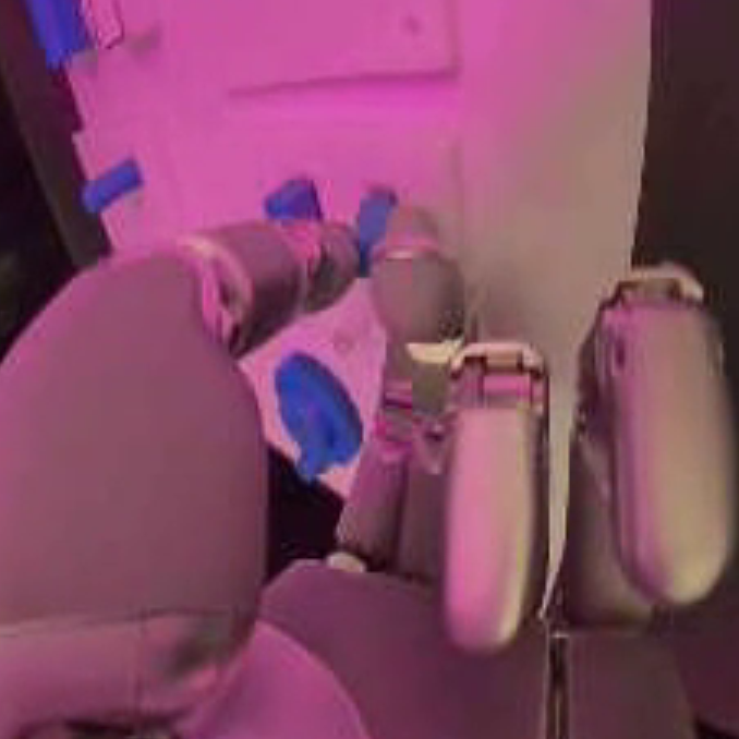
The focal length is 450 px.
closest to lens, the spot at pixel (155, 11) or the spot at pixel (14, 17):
The spot at pixel (155, 11).
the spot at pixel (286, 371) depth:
24.1 cm.
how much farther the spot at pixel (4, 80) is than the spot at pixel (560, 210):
29.2 cm.
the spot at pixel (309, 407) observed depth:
23.2 cm.
